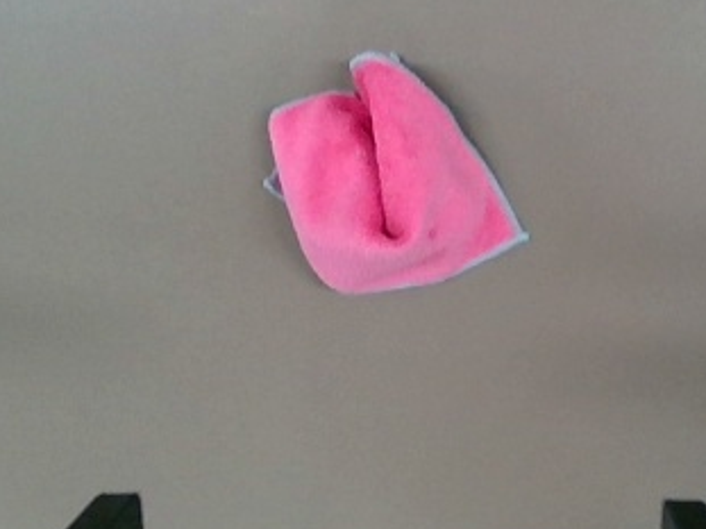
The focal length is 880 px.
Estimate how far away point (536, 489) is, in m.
0.627
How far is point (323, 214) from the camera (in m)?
0.532
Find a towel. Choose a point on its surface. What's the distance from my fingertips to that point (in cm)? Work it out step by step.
Where the fingertips would meet: pixel (411, 518), depth: about 16.4 cm
Towel: pixel (389, 194), depth: about 52.0 cm
Forward = object depth - fingertip depth = 52.0 - 16.4 = 35.6 cm
Right of the fingertips: about -3.6 cm
Down from the fingertips: about -6.3 cm
Distance = sqrt(forward^2 + right^2 + down^2) = sqrt(35.6^2 + (-3.6)^2 + (-6.3)^2) = 36.3 cm
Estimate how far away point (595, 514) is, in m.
0.631
